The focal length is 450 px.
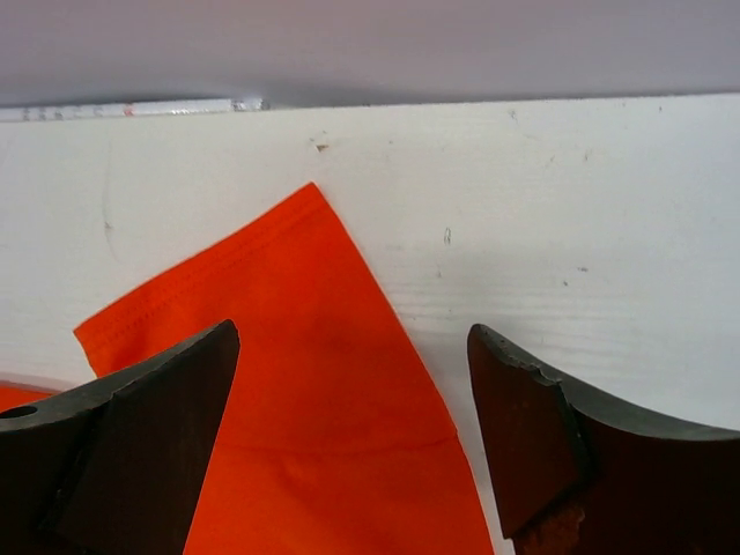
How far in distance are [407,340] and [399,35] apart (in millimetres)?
136

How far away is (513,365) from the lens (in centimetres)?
10.7

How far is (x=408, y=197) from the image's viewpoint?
0.228 meters

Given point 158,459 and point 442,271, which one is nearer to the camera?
point 158,459

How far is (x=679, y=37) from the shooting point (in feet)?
0.593

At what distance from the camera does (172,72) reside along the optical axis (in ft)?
0.761

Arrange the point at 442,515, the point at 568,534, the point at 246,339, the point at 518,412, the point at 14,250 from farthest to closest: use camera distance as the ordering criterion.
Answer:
1. the point at 14,250
2. the point at 246,339
3. the point at 442,515
4. the point at 518,412
5. the point at 568,534

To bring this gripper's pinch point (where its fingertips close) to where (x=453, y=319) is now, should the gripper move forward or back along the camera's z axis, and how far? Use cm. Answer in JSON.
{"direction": "forward", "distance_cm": 6.8}

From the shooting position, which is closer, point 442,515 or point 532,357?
point 532,357

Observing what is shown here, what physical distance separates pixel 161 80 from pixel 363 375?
18.9 centimetres

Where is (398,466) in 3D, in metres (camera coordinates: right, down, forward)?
(0.013, 0.085, 0.212)

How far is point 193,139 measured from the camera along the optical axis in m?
0.256

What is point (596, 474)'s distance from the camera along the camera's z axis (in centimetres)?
6.9

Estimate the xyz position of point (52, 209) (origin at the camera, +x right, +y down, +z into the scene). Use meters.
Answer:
(-0.192, -0.045, 0.270)

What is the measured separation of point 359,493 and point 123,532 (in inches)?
5.82

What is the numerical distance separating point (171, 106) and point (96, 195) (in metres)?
0.069

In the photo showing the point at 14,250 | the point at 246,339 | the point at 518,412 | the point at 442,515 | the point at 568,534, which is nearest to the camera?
the point at 568,534

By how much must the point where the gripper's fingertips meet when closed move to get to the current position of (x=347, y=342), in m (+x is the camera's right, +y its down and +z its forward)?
(-0.005, 0.012, 0.074)

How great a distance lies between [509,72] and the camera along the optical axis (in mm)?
212

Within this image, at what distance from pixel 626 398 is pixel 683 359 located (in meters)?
0.030

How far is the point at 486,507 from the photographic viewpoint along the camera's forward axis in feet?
0.667

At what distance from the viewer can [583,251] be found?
0.684ft

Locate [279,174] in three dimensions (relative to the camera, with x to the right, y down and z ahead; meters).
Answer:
(-0.049, -0.059, 0.243)

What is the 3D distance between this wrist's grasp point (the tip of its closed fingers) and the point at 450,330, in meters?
0.081

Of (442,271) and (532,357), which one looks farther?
(442,271)

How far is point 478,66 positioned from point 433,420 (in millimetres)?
166

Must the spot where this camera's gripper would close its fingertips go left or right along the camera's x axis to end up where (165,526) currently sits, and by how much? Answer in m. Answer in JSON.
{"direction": "left", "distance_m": 0.040}
